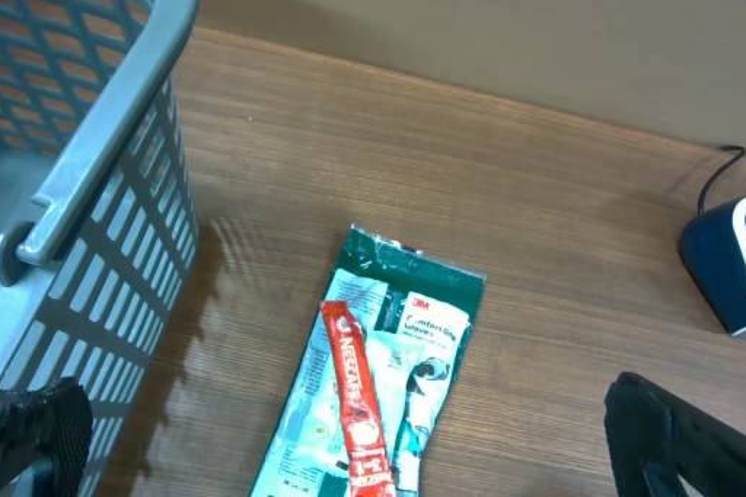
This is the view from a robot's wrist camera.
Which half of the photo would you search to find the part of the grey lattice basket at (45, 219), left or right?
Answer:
left
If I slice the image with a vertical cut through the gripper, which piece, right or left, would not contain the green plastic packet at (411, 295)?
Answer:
left
